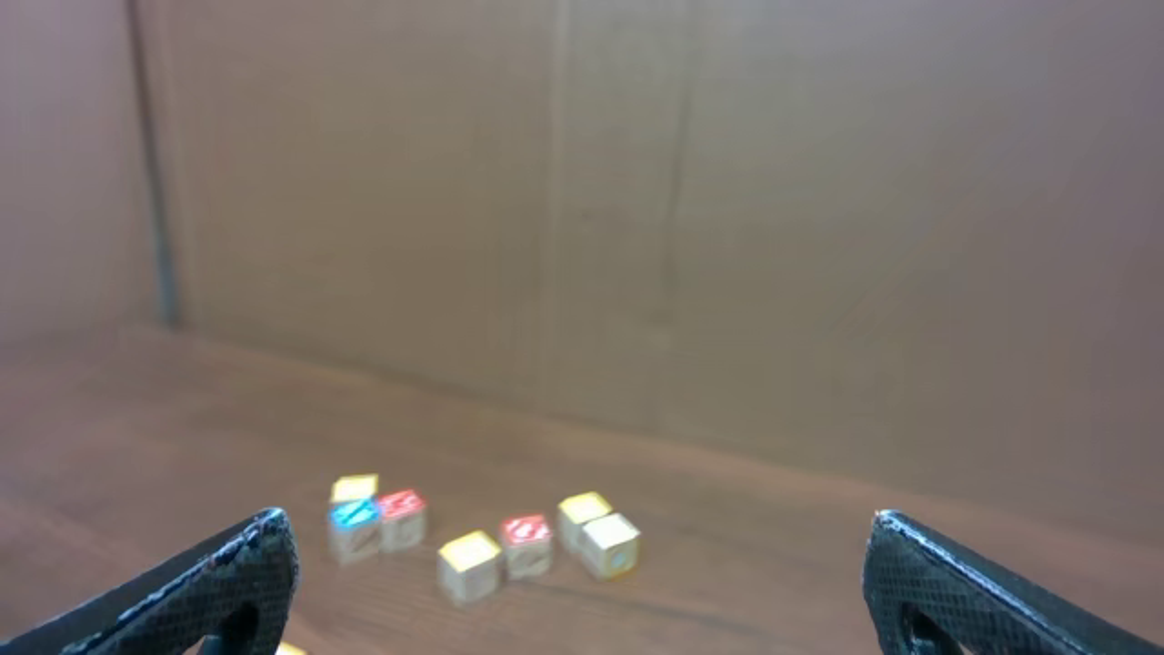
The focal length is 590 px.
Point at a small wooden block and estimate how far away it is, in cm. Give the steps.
Pixel: (528, 537)
Endpoints: (523, 516), (533, 576)
Size in the image = √((533 - 523)² + (576 - 516)²) = 61 px
Actual size ≈ 4.2 cm
Distance = focal length × actual size / size in the image = 590 × 4.2 / 61 = 40.6 cm
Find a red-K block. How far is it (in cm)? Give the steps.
Pixel: (402, 503)
Endpoints: (380, 509), (422, 498)
Size in the image = √((422 - 380)² + (509 - 498)²) = 43 px
Actual size ≈ 3.2 cm
Distance = focal length × actual size / size in the image = 590 × 3.2 / 43 = 43.9 cm
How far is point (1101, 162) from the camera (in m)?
0.473
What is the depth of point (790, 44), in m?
0.542
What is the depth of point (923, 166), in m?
0.521
